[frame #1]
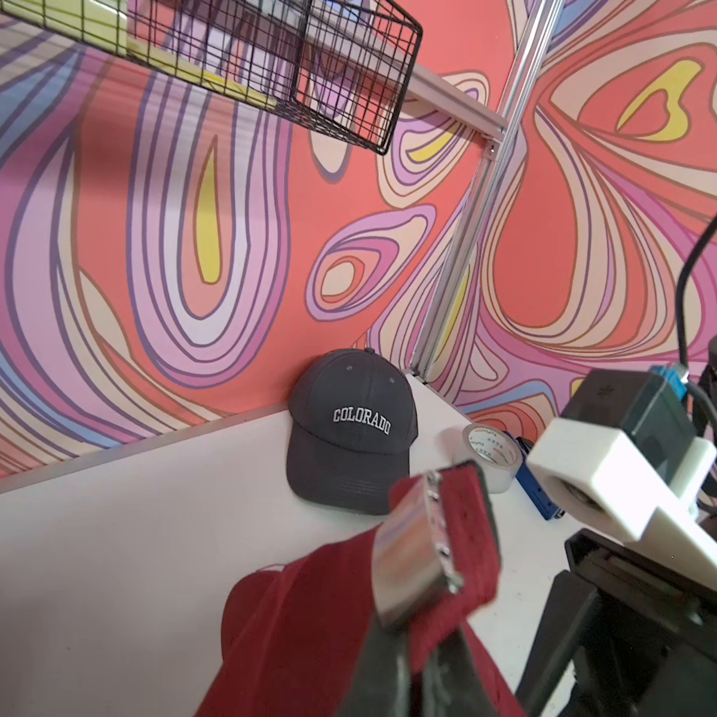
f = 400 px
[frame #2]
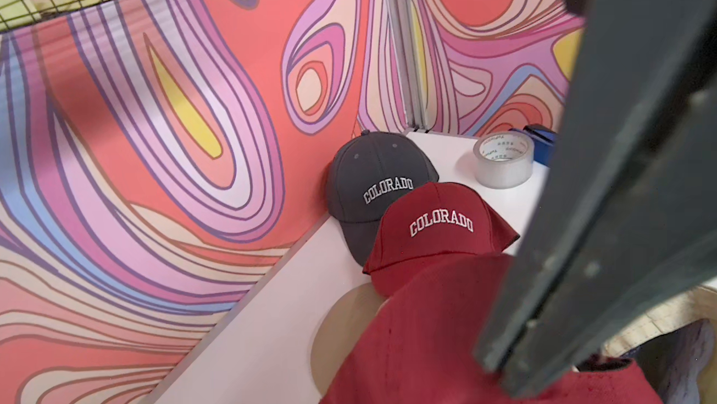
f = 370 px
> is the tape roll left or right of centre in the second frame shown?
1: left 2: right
2: right
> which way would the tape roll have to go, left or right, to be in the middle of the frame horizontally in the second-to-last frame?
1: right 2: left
2: left
